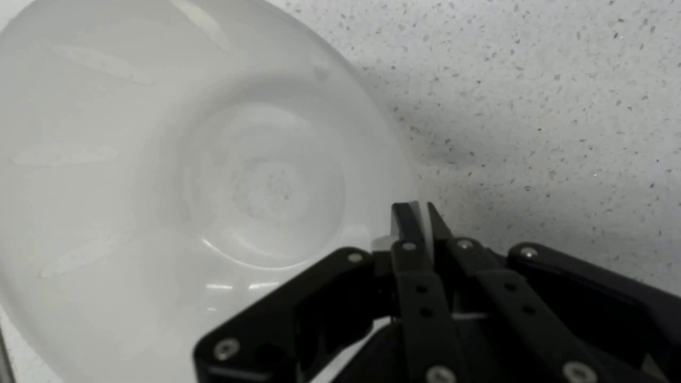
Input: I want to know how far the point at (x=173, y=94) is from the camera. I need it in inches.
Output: Depth: 8.1 inches.
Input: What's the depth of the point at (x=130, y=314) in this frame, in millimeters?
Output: 218 millimeters or so.
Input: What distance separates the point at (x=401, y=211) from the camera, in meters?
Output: Maybe 0.151 meters.
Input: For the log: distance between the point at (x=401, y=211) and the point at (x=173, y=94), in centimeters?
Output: roughly 13.8 centimeters
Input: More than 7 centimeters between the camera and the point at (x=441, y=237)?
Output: Yes.
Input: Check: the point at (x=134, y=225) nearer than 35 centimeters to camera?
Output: Yes.
